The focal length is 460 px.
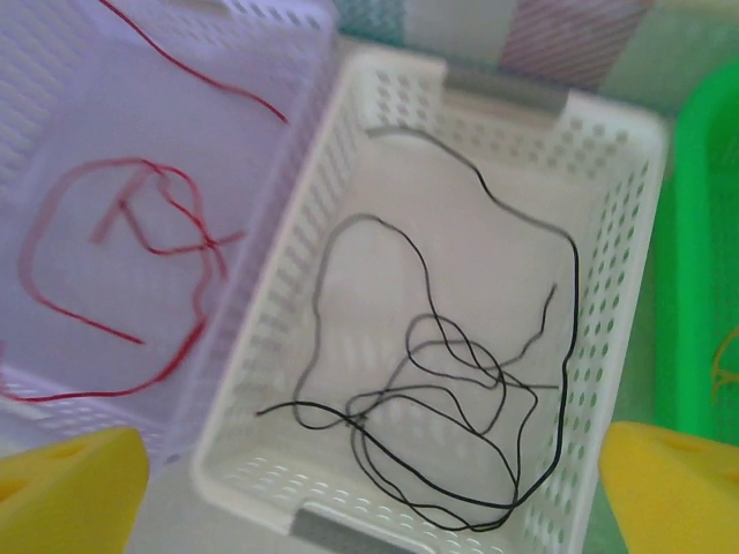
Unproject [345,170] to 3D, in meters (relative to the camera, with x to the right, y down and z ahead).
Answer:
(-0.014, -0.085, 0.355)

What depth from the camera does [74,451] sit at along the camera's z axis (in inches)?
3.15

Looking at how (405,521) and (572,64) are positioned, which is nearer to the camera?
(405,521)

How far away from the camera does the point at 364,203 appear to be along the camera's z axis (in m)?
0.363

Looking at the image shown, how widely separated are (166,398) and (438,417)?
0.665 ft

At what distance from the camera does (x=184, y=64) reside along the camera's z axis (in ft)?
1.334

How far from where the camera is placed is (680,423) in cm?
22.5

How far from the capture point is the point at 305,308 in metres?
0.344

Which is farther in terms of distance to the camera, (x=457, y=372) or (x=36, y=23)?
(x=36, y=23)

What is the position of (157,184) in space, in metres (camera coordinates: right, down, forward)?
(-0.175, -0.080, 0.382)

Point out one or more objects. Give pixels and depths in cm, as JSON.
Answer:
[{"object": "white basket", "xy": [277, 335], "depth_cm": 31.7}, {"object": "green bin", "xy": [704, 231], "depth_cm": 24.7}]

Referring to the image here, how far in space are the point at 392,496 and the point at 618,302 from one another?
0.194 meters

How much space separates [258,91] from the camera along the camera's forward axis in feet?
1.295

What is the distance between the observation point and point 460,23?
372 mm

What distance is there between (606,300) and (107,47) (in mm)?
471

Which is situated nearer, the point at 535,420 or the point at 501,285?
the point at 535,420

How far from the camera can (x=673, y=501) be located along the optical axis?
7.3 cm

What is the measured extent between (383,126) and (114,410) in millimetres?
302
